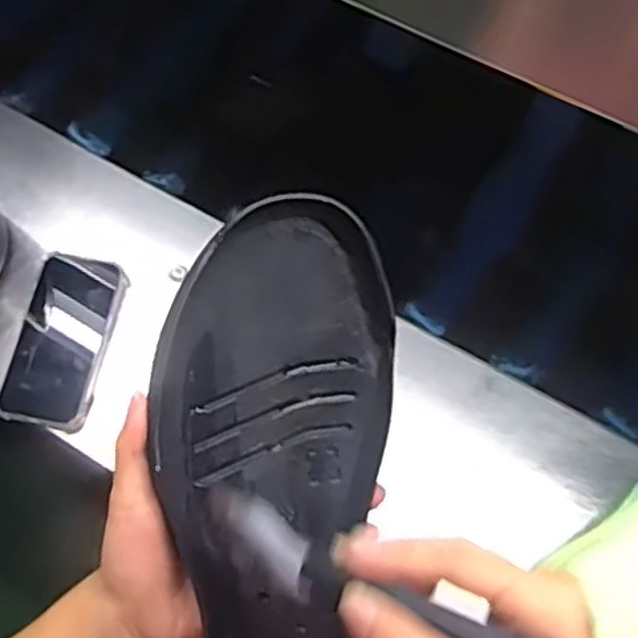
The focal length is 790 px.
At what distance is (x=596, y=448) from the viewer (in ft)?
2.096

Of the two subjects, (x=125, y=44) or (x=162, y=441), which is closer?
(x=162, y=441)

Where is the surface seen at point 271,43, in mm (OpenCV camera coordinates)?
(-50, -279, 814)

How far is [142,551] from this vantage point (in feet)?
1.193

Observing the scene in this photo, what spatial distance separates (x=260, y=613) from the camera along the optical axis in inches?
14.68

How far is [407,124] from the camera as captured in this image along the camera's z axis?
30.55 inches

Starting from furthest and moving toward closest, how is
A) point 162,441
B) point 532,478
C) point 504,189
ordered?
point 504,189, point 532,478, point 162,441

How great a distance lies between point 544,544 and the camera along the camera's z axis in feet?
2.002

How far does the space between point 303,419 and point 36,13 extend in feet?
2.708

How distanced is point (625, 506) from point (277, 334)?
0.377 meters

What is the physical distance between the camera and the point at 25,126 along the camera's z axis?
2.488ft

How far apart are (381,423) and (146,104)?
0.570 metres

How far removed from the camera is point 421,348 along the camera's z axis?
66.6 cm

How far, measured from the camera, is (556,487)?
2.037ft

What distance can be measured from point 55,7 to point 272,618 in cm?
88.0

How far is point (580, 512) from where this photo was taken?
61.7 centimetres

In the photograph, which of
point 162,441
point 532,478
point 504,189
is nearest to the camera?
point 162,441

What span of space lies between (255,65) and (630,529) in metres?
0.558

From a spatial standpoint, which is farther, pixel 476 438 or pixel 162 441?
pixel 476 438

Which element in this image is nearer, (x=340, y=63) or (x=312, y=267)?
(x=312, y=267)

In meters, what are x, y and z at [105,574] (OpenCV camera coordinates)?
(-0.103, 0.123, 0.368)

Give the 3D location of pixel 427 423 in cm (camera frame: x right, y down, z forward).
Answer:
(8.6, 8.4, 63.0)

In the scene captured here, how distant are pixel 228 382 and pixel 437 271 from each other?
1.505ft
